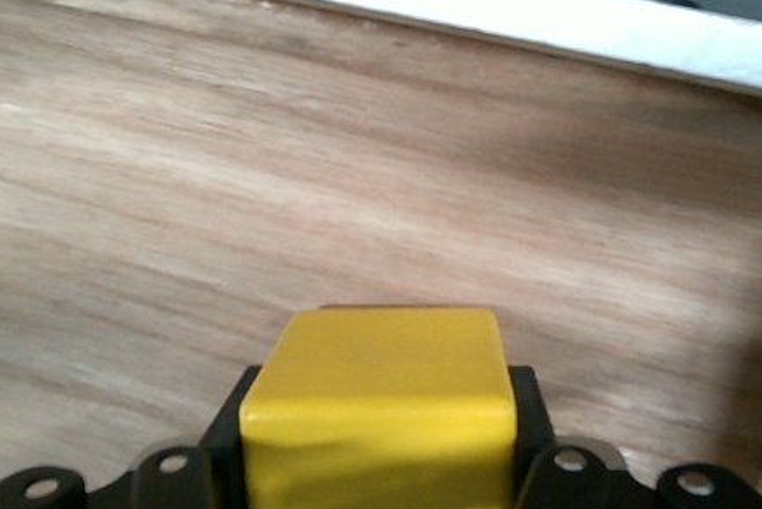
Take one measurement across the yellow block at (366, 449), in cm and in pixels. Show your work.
Real size ≈ 4.8 cm
Edges: (245, 449), (511, 449)
Size in the image = 511 − 245 = 266 px
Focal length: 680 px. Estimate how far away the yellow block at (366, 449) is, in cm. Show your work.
Distance = focal length × real size ÷ size in the image = 680 × 4.8 ÷ 266 = 12.3 cm
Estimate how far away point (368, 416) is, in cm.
12.4
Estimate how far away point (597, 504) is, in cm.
10.4
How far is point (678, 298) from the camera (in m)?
0.173
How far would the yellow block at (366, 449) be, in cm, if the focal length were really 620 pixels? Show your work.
Distance = focal length × real size ÷ size in the image = 620 × 4.8 ÷ 266 = 11.2 cm
